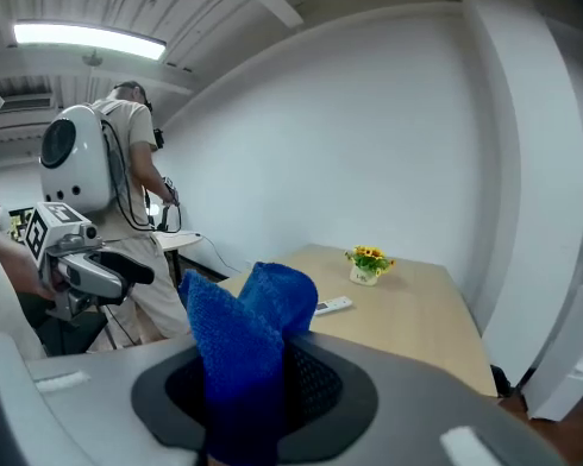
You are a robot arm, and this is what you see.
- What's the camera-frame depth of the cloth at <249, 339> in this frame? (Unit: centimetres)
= 7.2
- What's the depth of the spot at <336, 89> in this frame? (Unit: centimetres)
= 113.3
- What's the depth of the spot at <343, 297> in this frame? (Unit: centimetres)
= 63.5
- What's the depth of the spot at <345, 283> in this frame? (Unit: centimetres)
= 77.8
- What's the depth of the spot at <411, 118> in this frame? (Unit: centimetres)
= 94.5
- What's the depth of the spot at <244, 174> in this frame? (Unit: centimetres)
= 173.4
